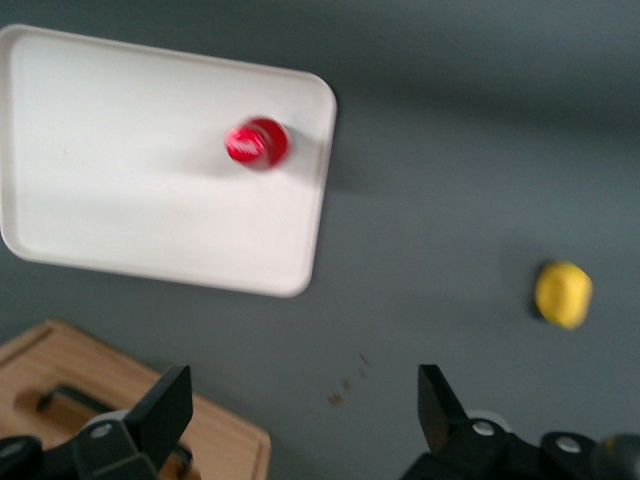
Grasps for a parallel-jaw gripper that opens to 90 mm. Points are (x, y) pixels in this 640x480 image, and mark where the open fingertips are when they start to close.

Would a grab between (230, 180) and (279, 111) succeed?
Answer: Yes

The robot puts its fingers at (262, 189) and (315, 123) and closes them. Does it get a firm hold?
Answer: No

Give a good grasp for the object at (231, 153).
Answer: [[258, 181], [260, 111]]

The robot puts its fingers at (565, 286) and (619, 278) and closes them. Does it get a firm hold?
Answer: No

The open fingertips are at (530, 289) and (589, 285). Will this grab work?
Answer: Yes

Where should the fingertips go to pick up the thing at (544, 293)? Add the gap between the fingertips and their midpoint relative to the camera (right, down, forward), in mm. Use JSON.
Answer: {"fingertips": [[528, 290], [589, 290]], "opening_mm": 82, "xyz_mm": [304, 65, 495]}

